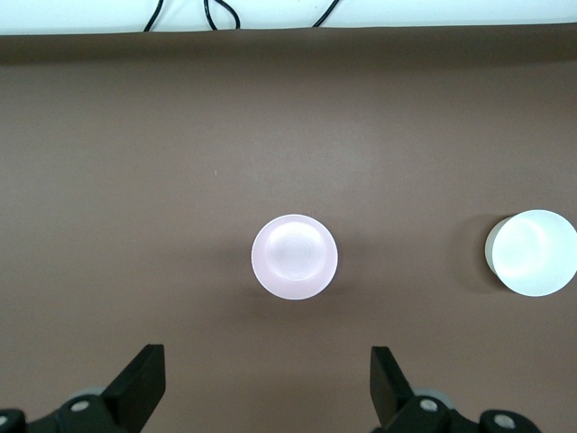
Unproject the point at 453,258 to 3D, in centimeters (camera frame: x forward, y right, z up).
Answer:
(51.5, 23.9, -5.6)

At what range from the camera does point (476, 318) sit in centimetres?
51.8

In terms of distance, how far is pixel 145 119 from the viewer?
1.712 feet

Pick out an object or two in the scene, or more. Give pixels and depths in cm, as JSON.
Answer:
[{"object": "pink bowl", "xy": [295, 257], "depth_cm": 52.6}, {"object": "white bowl", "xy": [532, 253], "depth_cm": 49.8}]

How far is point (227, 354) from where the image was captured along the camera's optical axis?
0.538 meters

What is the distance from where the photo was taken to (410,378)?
0.526 metres

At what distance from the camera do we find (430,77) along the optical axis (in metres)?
0.502

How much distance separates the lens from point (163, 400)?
21.40 inches

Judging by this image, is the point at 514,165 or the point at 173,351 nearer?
the point at 514,165

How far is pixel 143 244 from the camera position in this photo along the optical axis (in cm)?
53.4

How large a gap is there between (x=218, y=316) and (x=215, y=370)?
8.6cm

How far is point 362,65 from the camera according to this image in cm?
50.5

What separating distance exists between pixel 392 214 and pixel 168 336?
39.0 centimetres

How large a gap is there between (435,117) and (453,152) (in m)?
0.056

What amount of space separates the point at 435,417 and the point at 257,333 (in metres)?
0.462

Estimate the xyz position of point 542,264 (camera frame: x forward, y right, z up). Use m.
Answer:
(0.496, 0.360, -0.064)

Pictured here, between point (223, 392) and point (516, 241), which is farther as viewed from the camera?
point (223, 392)
